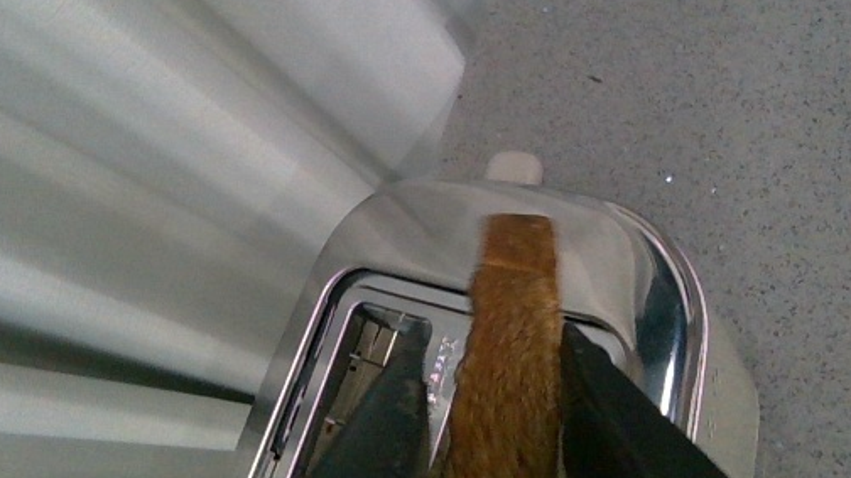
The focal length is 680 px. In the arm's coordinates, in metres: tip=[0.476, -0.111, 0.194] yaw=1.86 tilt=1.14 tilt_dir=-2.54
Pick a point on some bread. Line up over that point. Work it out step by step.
Bread: at (504, 402)
Where the gripper would land: (474, 339)
Gap right in the picture ≈ 0.006 m
Gap up in the picture ≈ -0.011 m
Picture right, in the arm's axes = (cos(yaw), sin(yaw)) = (cos(1.86), sin(1.86)) = (-0.285, 0.958)
Picture up, in the arm's axes = (-sin(yaw), cos(yaw)) = (-0.958, -0.285)
Move = gap right × picture right + gap up × picture up = 0.006 × (-0.285, 0.958) + (-0.011) × (-0.958, -0.285) = (0.009, 0.009) m
Target = tip + move = (0.476, -0.111) + (0.009, 0.009) = (0.485, -0.102) m
Distance to move = √(0.009² + 0.009²) = 0.013 m
Lined up before the move (within 0.02 m)? 0.013 < 0.02, so yes
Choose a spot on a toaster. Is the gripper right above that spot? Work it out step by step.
Toaster: at (649, 301)
Where the gripper would land: (474, 339)
Gap right in the picture ≈ 0.001 m
Gap up in the picture ≈ 0.039 m
Picture right, in the arm's axes = (cos(yaw), sin(yaw)) = (cos(1.86), sin(1.86)) = (-0.285, 0.958)
Picture up, in the arm's axes = (-sin(yaw), cos(yaw)) = (-0.958, -0.285)
Move = gap right × picture right + gap up × picture up = 0.001 × (-0.285, 0.958) + 0.039 × (-0.958, -0.285) = (-0.038, -0.010) m
Target = tip + move = (0.476, -0.111) + (-0.038, -0.010) = (0.438, -0.121) m
Distance to move = √((-0.038)² + (-0.010)²) = 0.039 m
Lined up (within 0.02 m)? 0.039 ≥ 0.02, so no
